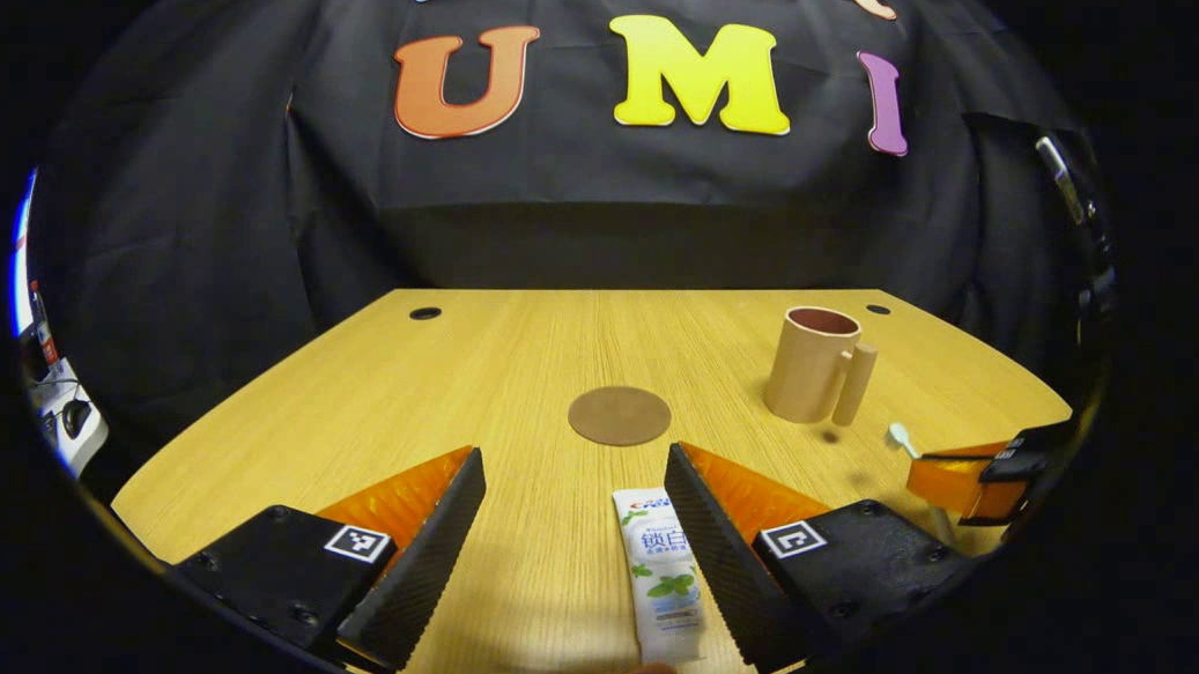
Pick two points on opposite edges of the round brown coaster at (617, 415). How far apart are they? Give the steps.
Real size ≈ 8.7 cm
Edge pixels: (568, 416), (671, 416)
Size in the image = 671 - 568 = 103 px
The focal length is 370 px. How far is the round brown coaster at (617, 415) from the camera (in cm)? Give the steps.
Depth = focal length * real size / size in the image = 370 * 8.7 / 103 = 31.3 cm
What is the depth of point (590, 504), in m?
0.201
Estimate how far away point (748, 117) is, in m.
0.545
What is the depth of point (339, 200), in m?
0.584
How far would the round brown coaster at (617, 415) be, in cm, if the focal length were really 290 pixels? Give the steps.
Depth = focal length * real size / size in the image = 290 * 8.7 / 103 = 24.5 cm
